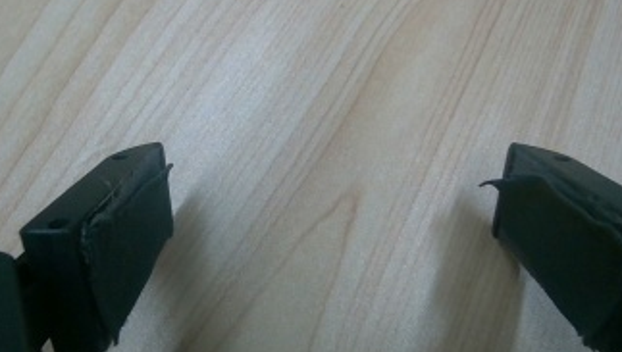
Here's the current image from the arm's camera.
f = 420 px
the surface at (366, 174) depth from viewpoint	0.11 metres
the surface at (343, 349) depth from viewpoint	0.09 metres
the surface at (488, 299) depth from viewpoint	0.10 metres
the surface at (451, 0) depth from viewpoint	0.13 metres
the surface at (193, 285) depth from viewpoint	0.10 metres
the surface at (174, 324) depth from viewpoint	0.09 metres
